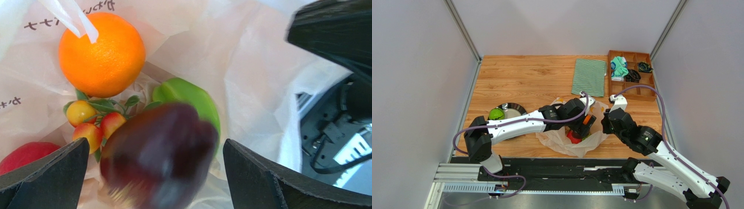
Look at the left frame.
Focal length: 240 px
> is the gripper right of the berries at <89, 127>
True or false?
True.
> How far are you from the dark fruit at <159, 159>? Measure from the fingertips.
The fingertips are 1.1 centimetres from the dark fruit at <159, 159>.
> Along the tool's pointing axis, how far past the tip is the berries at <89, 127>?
Approx. 3.5 centimetres.
